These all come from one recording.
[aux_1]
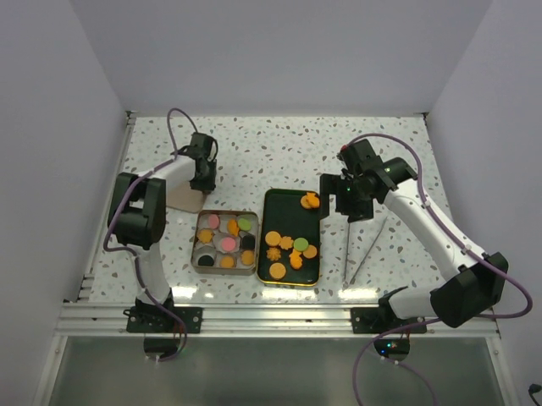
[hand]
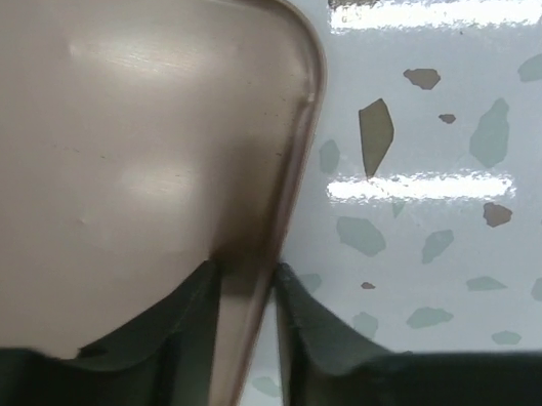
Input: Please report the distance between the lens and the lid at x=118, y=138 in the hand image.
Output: about 0.133 m
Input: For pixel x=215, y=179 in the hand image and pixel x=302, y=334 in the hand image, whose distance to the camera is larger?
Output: pixel x=215, y=179 in the hand image
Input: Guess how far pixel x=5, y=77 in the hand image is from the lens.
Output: about 0.127 m
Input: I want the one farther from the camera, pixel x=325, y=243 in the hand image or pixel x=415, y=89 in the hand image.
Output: pixel x=325, y=243 in the hand image
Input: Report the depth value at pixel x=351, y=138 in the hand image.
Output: about 0.132 m
